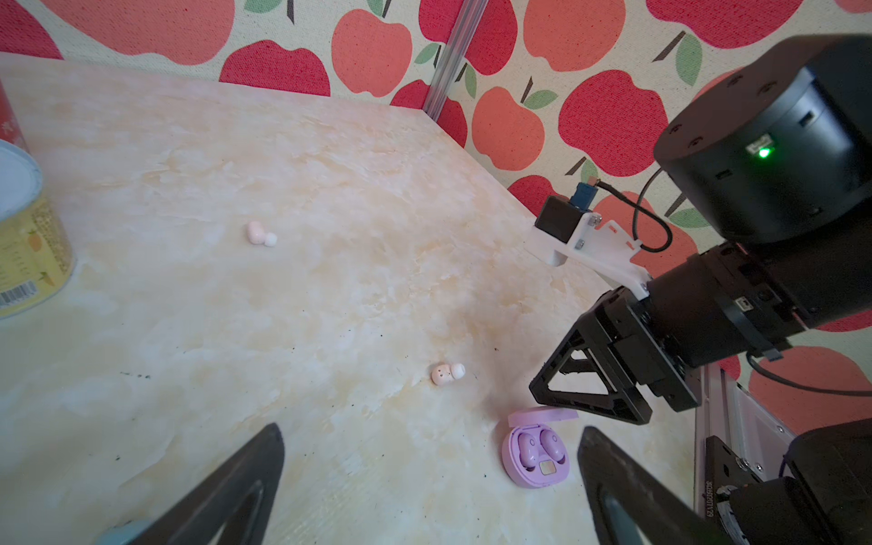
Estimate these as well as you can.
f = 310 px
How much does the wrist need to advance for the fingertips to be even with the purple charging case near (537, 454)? 3 inches
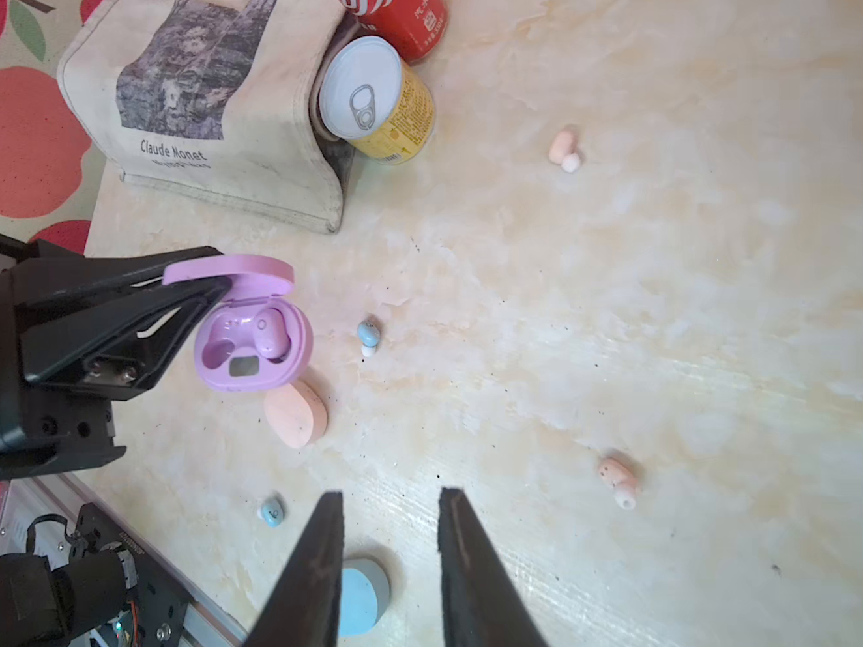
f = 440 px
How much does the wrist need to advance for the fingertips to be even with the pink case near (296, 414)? 8 inches
